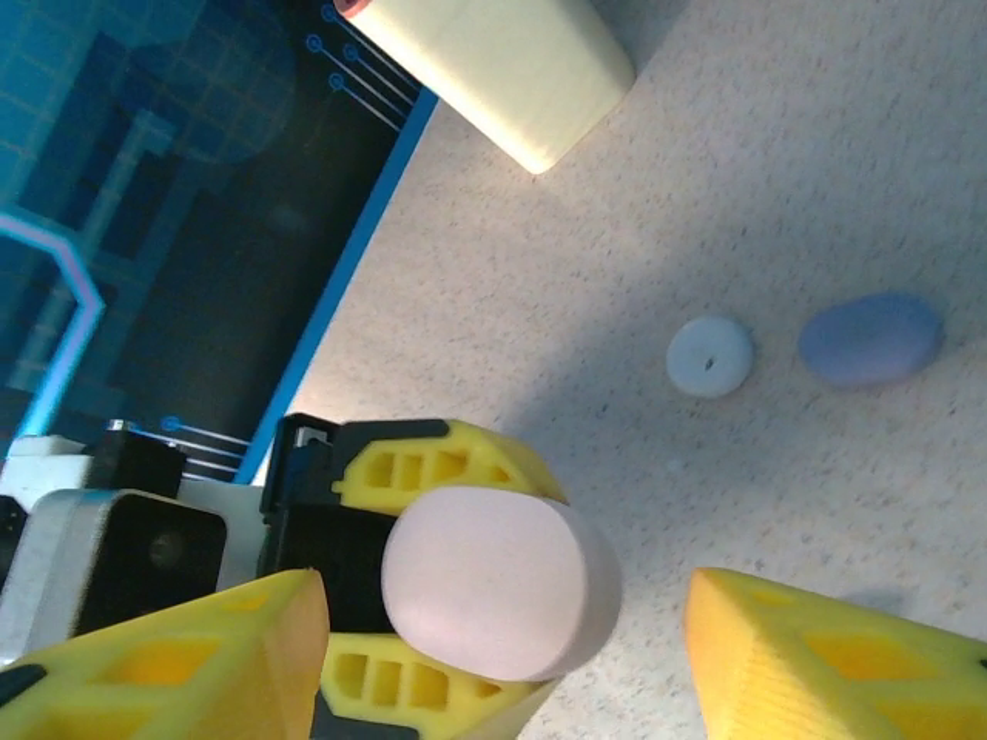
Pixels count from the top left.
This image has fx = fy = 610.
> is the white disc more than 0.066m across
no
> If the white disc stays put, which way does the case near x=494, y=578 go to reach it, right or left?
right
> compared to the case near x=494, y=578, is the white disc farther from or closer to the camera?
farther
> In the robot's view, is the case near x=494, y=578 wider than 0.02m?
yes
